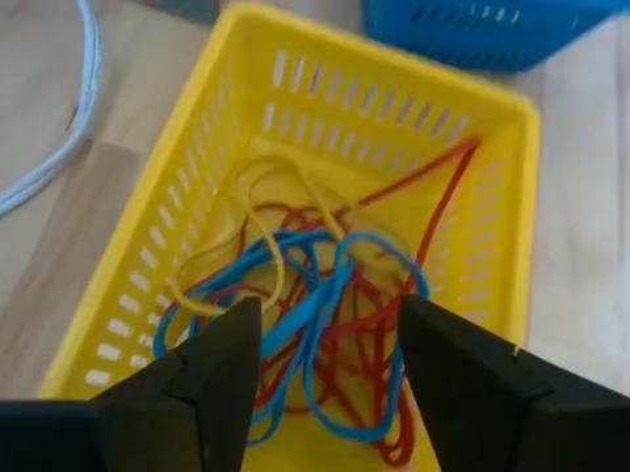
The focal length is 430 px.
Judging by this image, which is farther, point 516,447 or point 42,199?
point 42,199

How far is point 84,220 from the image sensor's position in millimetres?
165

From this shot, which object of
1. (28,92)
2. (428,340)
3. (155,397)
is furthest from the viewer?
(28,92)

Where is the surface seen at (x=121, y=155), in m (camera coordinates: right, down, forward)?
(-0.082, -0.034, 0.177)

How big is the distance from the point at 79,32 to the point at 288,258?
0.149 meters

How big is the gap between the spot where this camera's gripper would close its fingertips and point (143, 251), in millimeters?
58

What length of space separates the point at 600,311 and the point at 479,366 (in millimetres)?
162

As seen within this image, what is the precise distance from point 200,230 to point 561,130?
0.193 meters

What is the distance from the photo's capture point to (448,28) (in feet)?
0.635

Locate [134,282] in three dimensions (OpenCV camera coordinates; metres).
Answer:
(-0.051, 0.013, 0.119)

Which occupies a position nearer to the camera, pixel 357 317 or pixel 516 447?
pixel 516 447

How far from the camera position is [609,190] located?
22.0 cm

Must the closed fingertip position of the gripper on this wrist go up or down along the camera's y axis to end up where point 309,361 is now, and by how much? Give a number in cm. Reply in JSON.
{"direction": "down", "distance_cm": 2.1}

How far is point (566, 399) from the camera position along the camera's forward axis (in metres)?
0.059

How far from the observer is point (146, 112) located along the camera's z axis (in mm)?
186

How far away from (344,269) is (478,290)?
4.4 cm

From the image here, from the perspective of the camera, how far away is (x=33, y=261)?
0.511ft

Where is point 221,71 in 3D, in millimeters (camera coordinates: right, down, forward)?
(-31, -55, 140)

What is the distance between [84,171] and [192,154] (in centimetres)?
6.5

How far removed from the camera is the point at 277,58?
0.500 feet

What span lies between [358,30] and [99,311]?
0.633 feet

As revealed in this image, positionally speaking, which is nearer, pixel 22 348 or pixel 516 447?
pixel 516 447

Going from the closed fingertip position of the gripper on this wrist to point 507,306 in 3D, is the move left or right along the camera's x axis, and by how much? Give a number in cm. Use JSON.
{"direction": "right", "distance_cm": 5.0}

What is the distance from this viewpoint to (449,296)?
15.1 centimetres

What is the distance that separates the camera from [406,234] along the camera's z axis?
0.185 meters

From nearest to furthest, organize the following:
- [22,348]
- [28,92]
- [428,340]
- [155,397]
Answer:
[155,397] < [428,340] < [22,348] < [28,92]

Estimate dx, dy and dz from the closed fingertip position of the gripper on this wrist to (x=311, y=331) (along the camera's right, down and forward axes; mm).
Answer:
(-7, 11, 31)
